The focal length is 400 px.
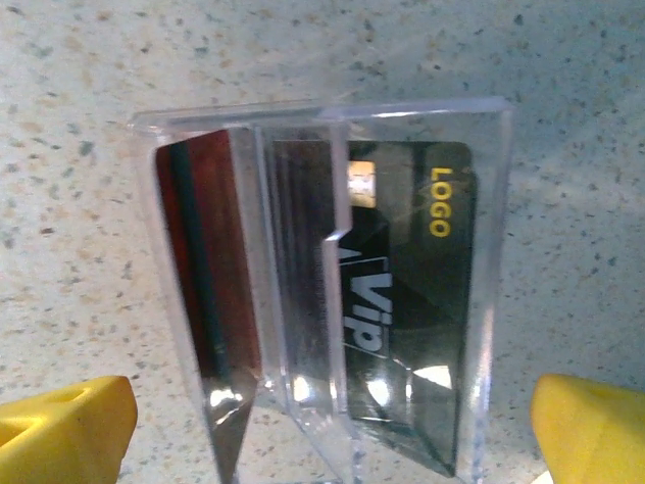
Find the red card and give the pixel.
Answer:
[212, 263]

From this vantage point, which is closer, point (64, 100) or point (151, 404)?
point (64, 100)

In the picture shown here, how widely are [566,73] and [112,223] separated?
0.163 m

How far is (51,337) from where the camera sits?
0.444 ft

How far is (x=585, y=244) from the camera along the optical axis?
0.166m

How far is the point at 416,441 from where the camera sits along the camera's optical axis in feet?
0.360

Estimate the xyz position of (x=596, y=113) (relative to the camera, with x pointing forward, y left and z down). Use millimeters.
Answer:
(147, -102, -48)

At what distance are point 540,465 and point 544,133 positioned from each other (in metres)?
0.173

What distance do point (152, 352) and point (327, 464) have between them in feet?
0.304

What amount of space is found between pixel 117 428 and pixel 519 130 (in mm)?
153

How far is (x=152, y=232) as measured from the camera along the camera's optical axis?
0.130 meters

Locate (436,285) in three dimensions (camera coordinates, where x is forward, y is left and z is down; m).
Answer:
(0.092, -0.026, 0.010)

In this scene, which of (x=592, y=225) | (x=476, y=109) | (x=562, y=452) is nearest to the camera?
(x=562, y=452)

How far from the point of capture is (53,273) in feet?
0.422

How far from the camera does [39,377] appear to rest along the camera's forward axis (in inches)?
5.47

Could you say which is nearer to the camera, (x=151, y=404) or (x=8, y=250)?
(x=8, y=250)

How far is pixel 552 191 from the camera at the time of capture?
0.154 m

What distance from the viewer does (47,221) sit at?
0.405ft
